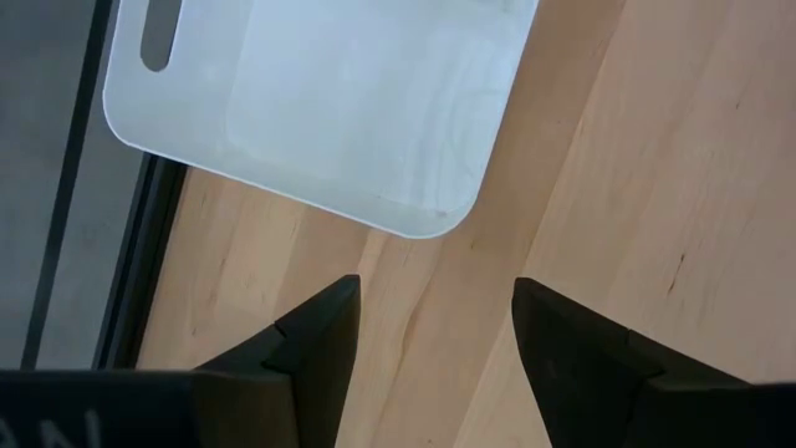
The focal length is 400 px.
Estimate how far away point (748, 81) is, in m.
0.20
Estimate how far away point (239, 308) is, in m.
0.28
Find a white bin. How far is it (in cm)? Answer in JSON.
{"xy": [325, 98], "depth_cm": 25.5}
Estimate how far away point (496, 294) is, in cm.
23.5
